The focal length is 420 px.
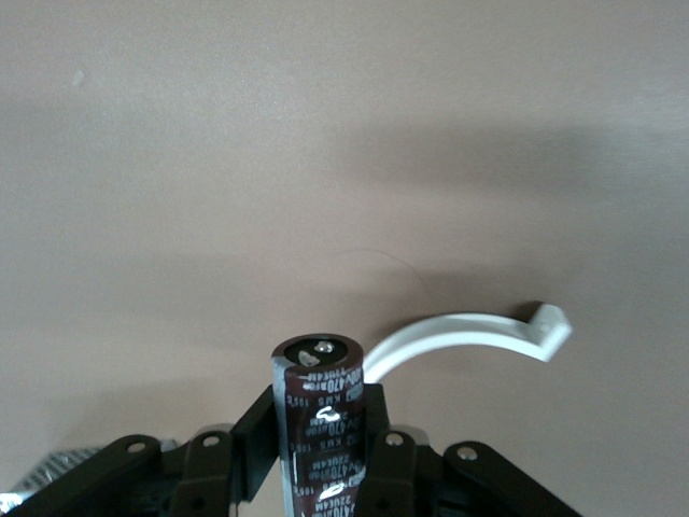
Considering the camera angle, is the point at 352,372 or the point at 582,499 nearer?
the point at 352,372

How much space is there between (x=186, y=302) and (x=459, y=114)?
20.1cm

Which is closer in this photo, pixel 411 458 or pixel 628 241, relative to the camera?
pixel 411 458

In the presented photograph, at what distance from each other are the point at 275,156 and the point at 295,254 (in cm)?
5.9

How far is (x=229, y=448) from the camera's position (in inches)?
4.41

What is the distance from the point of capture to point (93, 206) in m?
0.26

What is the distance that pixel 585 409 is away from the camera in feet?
0.88

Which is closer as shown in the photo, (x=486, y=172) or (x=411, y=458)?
(x=411, y=458)

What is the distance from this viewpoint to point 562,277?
0.801ft

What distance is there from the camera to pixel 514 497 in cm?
9.2

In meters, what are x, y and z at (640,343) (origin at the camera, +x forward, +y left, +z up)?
(0.251, -0.178, -0.049)

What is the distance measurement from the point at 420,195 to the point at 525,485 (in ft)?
0.55

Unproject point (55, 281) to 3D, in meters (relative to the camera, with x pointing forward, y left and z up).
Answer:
(0.275, 0.194, -0.012)

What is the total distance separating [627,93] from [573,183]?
5.0 cm

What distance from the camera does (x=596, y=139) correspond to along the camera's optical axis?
0.725 feet

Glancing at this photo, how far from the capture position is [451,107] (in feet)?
0.73

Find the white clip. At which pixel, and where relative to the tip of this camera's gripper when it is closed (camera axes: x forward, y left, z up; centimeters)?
[474,331], offset (7.0, -8.1, 2.4)

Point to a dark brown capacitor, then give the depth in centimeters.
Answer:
[321,415], 12.4 centimeters

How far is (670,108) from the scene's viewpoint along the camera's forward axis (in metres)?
0.21
